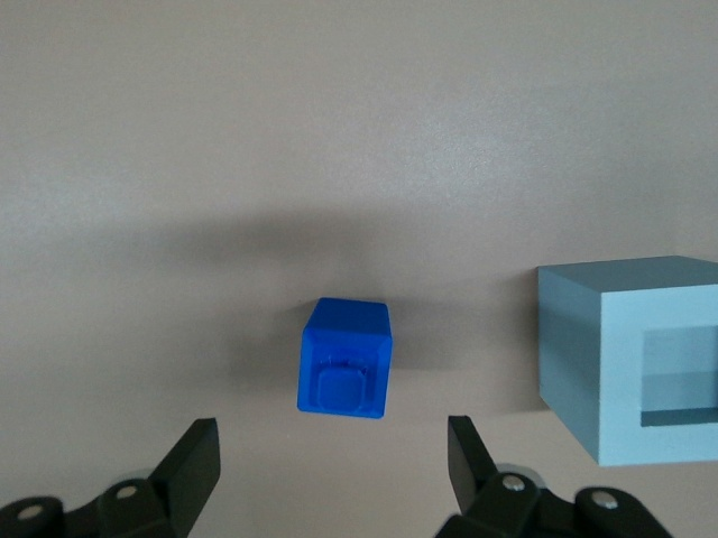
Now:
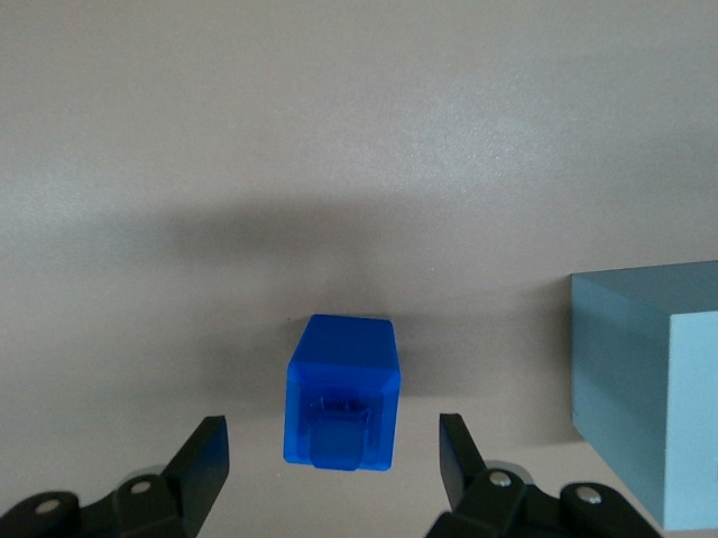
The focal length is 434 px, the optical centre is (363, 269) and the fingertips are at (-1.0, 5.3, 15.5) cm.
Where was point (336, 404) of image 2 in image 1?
[340, 362]
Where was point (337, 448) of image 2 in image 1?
[341, 396]
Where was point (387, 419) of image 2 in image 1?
[381, 375]
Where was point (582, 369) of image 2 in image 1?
[546, 347]
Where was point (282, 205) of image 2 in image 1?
[296, 206]
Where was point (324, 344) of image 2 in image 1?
[331, 318]
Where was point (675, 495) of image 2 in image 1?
[608, 440]
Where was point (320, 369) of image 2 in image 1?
[328, 334]
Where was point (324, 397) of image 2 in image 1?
[332, 356]
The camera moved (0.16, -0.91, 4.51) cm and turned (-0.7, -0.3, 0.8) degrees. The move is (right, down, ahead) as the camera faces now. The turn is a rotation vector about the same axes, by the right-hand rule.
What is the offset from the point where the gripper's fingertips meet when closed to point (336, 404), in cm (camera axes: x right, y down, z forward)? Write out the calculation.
In image 1: (340, 362)
Lens distortion: small
Without the rotation = (340, 362) rotated by (0.7, 0.3, -0.8) degrees = (344, 357)
Disparity in y = 357 − 404 = -47 px
Pixels from centre = 357 − 269 = 88 px
Depth = (focal length × move down − pixels from centre × move ahead) ÷ disparity = (434 × (-0.91) − 88 × 4.51) ÷ (-47) = (-394.94 − 396.88) ÷ (-47) = -791.82 ÷ (-47) = 16.8 cm
Right of the camera = (x − centre x) × depth ÷ focal length = (336 − 363) × 16.8 ÷ 434 = -1.0 cm
Down from the camera = (y − centre y) × depth ÷ focal length = (404 − 269) × 16.8 ÷ 434 = 5.2 cm
From the fingertips = (right, down, depth) − fingertips = (-1.0, 5.2, 16.8) − (-1.0, 5.3, 15.5) = (0.0, -0.1, 1.3) cm
Between the fingers? maybe
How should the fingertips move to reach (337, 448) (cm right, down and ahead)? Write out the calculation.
In image 1: (341, 396)
Lens distortion: small
Without the rotation = (341, 396) rotated by (0.7, 0.3, -0.8) degrees = (345, 391)
Disparity in y = 391 − 448 = -57 px
Pixels from centre = 391 − 269 = 122 px
Depth = (focal length × move down − pixels from centre × move ahead) ÷ disparity = (434 × (-0.91) − 122 × 4.51) ÷ (-57) = (-394.94 − 550.22) ÷ (-57) = -945.16 ÷ (-57) = 16.6 cm
Right of the camera = (x − centre x) × depth ÷ focal length = (337 − 363) × 16.6 ÷ 434 = -1.0 cm
Down from the camera = (y − centre y) × depth ÷ focal length = (448 − 269) × 16.6 ÷ 434 = 6.8 cm
From the fingertips = (right, down, depth) − fingertips = (-1.0, 6.8, 16.6) − (-1.0, 5.3, 15.5) = (0.0, 1.5, 1.1) cm
Between the fingers? maybe
